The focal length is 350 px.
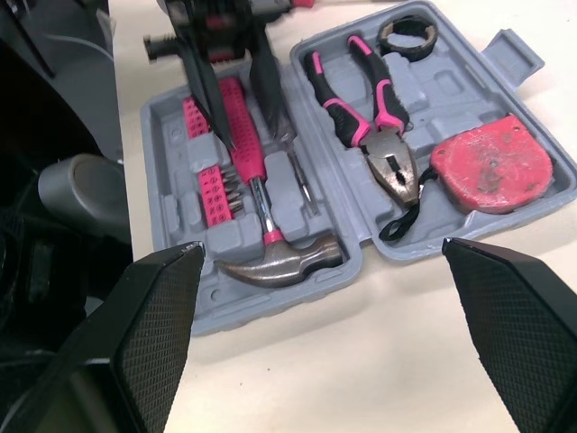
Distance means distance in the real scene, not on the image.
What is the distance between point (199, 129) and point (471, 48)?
20.2 cm

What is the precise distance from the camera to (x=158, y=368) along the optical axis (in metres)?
0.07

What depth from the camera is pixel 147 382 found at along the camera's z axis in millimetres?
65

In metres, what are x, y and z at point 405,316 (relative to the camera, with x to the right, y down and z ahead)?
(0.063, 0.053, 0.193)

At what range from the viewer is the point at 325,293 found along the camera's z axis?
0.659ft

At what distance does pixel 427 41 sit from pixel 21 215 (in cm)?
37.8

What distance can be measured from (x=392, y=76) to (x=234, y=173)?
13.4 centimetres

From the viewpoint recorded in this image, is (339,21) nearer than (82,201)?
Yes

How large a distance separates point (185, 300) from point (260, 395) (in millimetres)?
128

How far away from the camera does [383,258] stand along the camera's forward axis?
0.21 meters

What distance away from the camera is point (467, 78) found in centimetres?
24.7

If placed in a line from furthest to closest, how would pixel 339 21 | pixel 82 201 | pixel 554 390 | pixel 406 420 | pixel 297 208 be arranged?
pixel 82 201 > pixel 339 21 > pixel 297 208 > pixel 406 420 > pixel 554 390

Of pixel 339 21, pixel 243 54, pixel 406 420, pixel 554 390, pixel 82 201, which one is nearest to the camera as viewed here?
pixel 554 390

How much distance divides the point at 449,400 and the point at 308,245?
0.353 feet

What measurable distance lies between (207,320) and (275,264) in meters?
0.05

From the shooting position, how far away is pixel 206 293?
21.6 centimetres

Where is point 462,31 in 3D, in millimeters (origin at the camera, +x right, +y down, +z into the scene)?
(140, -151, 282)

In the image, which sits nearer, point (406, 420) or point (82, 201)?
point (406, 420)

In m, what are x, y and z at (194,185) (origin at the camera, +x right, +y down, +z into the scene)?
(-0.067, -0.023, 0.251)

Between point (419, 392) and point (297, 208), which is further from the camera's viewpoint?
point (297, 208)

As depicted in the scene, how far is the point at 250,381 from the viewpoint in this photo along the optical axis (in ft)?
0.64

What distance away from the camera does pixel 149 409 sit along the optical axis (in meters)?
0.07

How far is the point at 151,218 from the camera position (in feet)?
0.78
